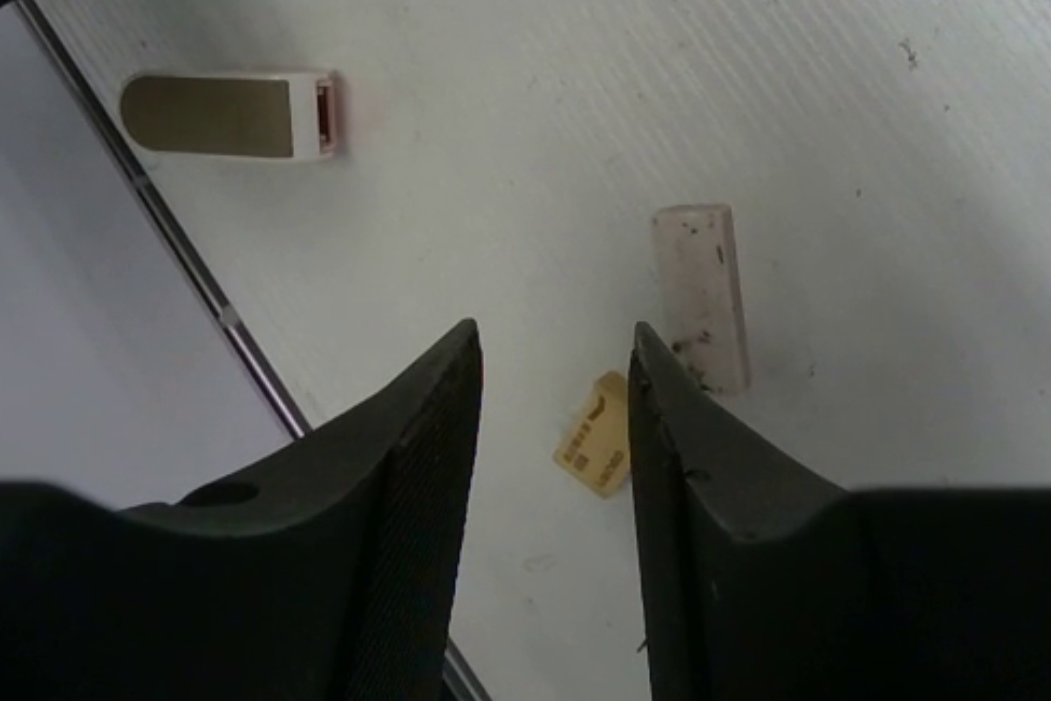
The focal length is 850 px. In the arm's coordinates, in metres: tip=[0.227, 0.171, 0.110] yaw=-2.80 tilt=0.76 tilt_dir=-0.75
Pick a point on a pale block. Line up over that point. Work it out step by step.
Pale block: pixel (702, 294)
Going straight down, the gripper lands at: (700, 239)
Error right in the picture ≈ 0.002 m
Error up in the picture ≈ -0.016 m
Picture right, in the arm's axes = (cos(yaw), sin(yaw)) = (cos(-2.80), sin(-2.80)) = (-0.942, -0.335)
Picture up, in the arm's axes = (-sin(yaw), cos(yaw)) = (0.335, -0.942)
Move = error right · picture right + error up · picture up = 0.002 · (-0.942, -0.335) + (-0.016) · (0.335, -0.942) = (-0.007, 0.014) m
Target = tip + move = (0.227, 0.171) + (-0.007, 0.014) = (0.220, 0.185) m
Distance to move = √((-0.007)² + 0.014²) = 0.016 m
Lined up already (within 0.02 m)? 0.016 < 0.02, so yes
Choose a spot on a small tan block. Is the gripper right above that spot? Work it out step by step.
Small tan block: pixel (594, 432)
Going straight down, the gripper lands at: (700, 239)
Error right in the picture ≈ -0.030 m
Error up in the picture ≈ -0.063 m
Picture right, in the arm's axes = (cos(yaw), sin(yaw)) = (cos(-2.80), sin(-2.80)) = (-0.942, -0.335)
Picture up, in the arm's axes = (-sin(yaw), cos(yaw)) = (0.335, -0.942)
Move = error right · picture right + error up · picture up = -0.030 · (-0.942, -0.335) + (-0.063) · (0.335, -0.942) = (0.007, 0.069) m
Target = tip + move = (0.227, 0.171) + (0.007, 0.069) = (0.234, 0.240) m
Distance to move = √(0.007² + 0.069²) = 0.069 m
Lined up (within 0.02 m)? 0.069 ≥ 0.02, so no
